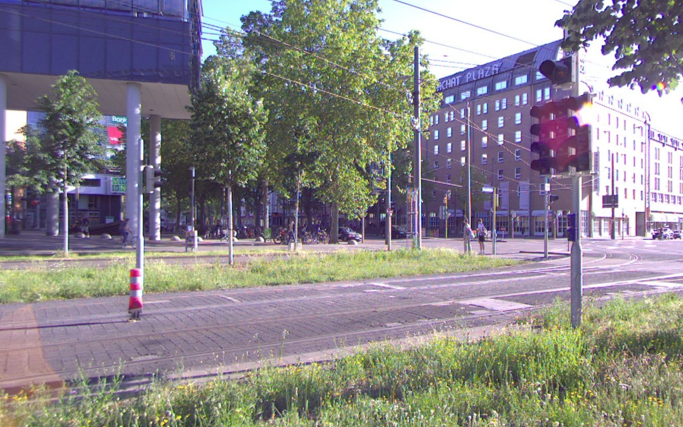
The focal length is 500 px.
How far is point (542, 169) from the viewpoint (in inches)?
301

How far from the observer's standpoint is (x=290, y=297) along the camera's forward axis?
10.2 m

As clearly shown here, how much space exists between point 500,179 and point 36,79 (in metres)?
60.9

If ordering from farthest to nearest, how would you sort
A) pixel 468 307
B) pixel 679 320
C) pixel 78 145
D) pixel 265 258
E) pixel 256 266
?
1. pixel 78 145
2. pixel 265 258
3. pixel 256 266
4. pixel 468 307
5. pixel 679 320

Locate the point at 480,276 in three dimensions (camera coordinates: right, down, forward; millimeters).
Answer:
(4174, 1796, 14724)

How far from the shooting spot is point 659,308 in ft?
28.4

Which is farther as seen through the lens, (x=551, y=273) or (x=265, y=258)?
(x=265, y=258)

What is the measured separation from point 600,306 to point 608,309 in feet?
0.43

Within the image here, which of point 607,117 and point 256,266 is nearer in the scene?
point 256,266

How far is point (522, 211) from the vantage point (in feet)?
250

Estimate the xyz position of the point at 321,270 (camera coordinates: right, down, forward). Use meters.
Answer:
(-0.60, 1.73, 15.59)

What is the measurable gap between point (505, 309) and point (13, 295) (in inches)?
391

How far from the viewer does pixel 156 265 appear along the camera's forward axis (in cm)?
1431

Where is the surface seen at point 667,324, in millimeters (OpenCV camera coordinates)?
(4676, 1531, 6983)

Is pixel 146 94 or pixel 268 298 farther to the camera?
pixel 146 94

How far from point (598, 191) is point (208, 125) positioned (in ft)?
245

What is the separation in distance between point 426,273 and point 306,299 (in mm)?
6333

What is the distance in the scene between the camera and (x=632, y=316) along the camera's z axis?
25.4ft

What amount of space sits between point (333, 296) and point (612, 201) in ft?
230

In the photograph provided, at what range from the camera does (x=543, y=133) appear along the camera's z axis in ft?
24.9

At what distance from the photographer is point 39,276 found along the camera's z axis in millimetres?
12360

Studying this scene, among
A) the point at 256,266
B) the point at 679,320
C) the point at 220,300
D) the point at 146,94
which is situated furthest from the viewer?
the point at 146,94

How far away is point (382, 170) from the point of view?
138 ft
